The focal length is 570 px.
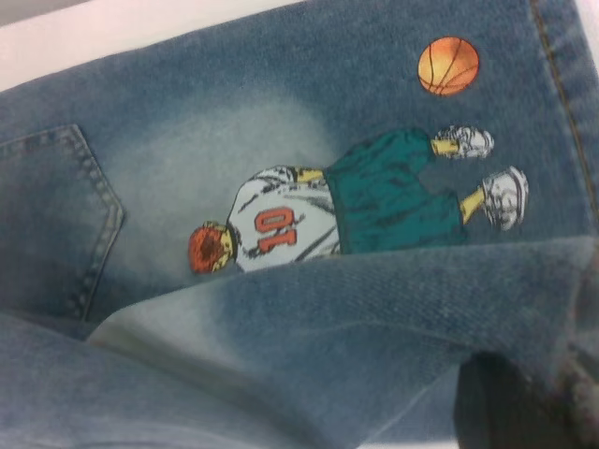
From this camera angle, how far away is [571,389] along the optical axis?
118 mm

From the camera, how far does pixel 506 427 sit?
9.4cm

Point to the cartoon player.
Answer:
[355,210]

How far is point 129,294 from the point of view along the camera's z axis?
0.316 m
